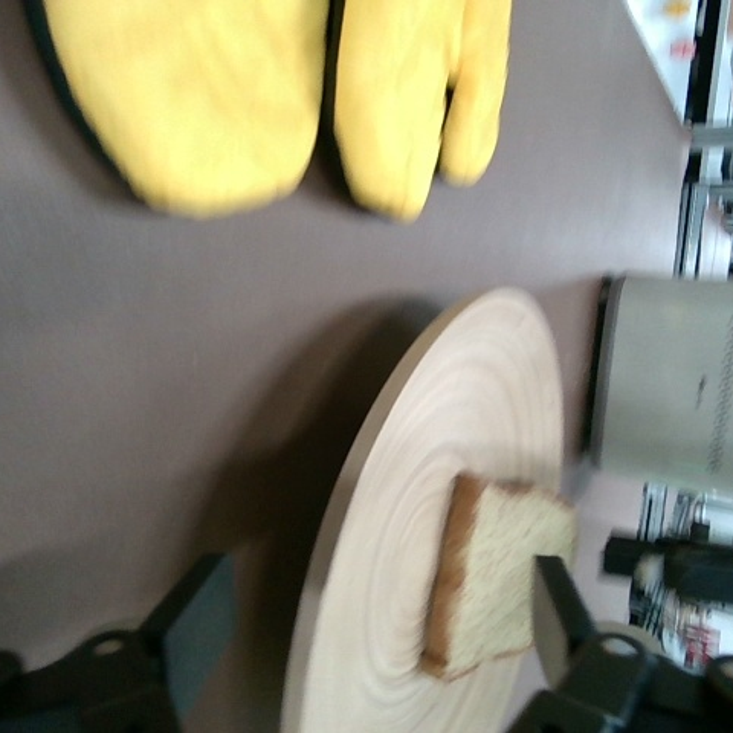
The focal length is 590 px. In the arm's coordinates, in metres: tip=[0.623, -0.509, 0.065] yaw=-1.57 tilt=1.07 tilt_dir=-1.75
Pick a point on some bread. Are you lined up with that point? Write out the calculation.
Bread: pixel (503, 523)
Going straight down, the gripper lands at: (199, 535)
Gap right in the picture ≈ 0.194 m
Gap up in the picture ≈ -0.080 m (as if seen from straight overhead; perspective puts the point's pixel above the landing spot)
Picture right, in the arm's axes = (cos(yaw), sin(yaw)) = (cos(-1.57), sin(-1.57)) = (0.001, -1.000)
Picture up, in the arm's axes = (-sin(yaw), cos(yaw)) = (1.000, 0.001)
Move = gap right × picture right + gap up × picture up = 0.194 × (0.001, -1.000) + (-0.080) × (1.000, 0.001) = (-0.080, -0.194) m
New position = tip + move = (0.623, -0.509) + (-0.080, -0.194) = (0.543, -0.703) m
Length of the move = √((-0.080)² + (-0.194)²) = 0.210 m
Lined up (within 0.02 m)? 0.210 ≥ 0.02, so no
